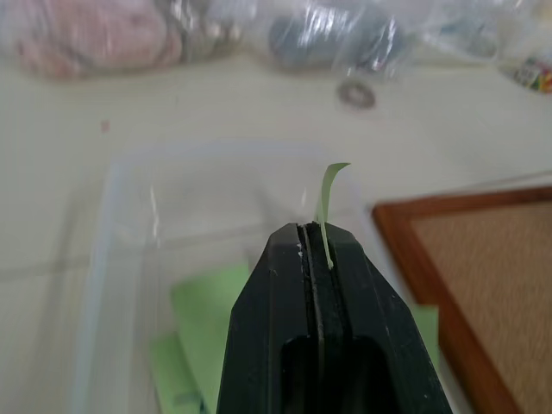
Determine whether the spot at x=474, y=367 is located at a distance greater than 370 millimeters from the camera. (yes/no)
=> no
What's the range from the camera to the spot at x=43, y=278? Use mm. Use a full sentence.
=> The distance between the lens and the spot at x=43, y=278 is 219 millimeters.
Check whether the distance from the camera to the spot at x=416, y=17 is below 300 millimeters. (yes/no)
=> no
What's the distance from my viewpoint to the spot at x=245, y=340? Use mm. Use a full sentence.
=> The z-distance from the camera to the spot at x=245, y=340 is 60 millimeters.
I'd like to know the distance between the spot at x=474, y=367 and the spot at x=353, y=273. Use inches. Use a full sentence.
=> The estimated distance from the spot at x=353, y=273 to the spot at x=474, y=367 is 7.8 inches.
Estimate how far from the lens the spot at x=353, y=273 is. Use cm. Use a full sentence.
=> The z-distance from the camera to the spot at x=353, y=273 is 6.8 centimeters.
